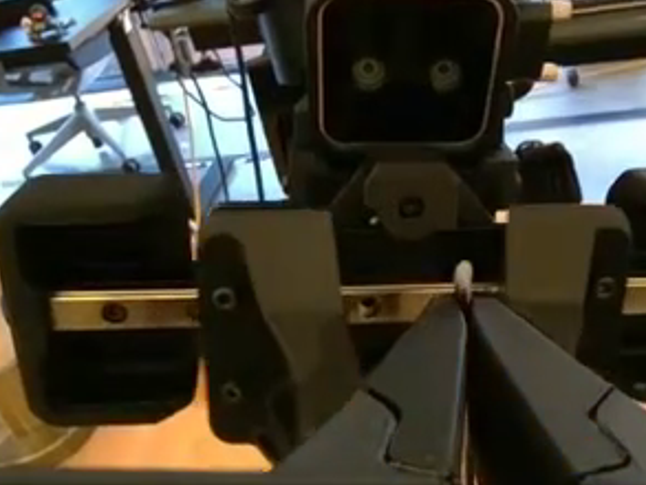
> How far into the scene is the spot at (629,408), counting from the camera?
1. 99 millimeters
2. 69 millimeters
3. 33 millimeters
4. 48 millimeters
2
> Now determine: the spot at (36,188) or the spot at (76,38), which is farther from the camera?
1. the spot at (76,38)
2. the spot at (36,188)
1
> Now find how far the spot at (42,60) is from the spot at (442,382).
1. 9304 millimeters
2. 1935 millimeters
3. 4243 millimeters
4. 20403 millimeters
2
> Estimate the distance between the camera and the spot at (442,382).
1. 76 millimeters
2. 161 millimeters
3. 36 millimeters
1
